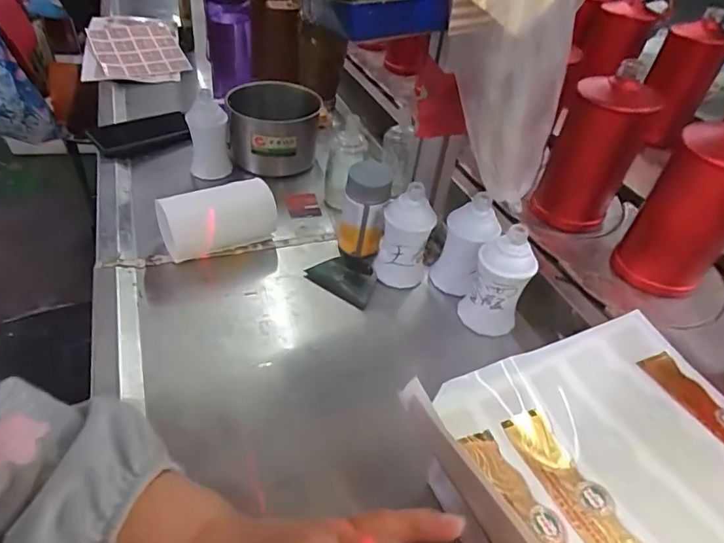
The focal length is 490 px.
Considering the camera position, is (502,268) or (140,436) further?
(502,268)

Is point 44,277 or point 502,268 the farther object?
point 44,277

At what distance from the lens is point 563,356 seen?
0.43m

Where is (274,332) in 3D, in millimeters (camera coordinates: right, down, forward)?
(-92, 63, 497)

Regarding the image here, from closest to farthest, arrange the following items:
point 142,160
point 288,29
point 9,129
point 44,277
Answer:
point 142,160 < point 288,29 < point 9,129 < point 44,277

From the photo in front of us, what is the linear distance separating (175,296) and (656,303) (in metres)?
0.53

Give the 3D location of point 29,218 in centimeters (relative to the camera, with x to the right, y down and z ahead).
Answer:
(-114.3, -18.1, 157.2)

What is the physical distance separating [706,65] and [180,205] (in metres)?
0.78

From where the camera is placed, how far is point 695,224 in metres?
0.51

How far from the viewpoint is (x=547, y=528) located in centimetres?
32.8

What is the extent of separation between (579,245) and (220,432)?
1.700 ft

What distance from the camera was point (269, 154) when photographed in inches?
27.37

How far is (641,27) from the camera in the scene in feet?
2.74

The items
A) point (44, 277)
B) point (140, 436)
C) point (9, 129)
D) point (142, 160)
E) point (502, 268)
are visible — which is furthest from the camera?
point (44, 277)

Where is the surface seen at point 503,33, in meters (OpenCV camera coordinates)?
(0.108, -0.184, 0.388)

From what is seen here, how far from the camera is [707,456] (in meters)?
0.38

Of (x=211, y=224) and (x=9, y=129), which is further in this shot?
(x=9, y=129)

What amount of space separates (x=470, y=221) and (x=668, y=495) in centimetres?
28.1

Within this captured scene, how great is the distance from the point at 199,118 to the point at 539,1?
0.45 metres

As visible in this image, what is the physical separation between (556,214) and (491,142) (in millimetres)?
235

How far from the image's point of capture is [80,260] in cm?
146.9

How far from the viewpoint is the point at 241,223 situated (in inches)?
22.79

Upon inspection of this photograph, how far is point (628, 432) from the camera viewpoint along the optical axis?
391 millimetres
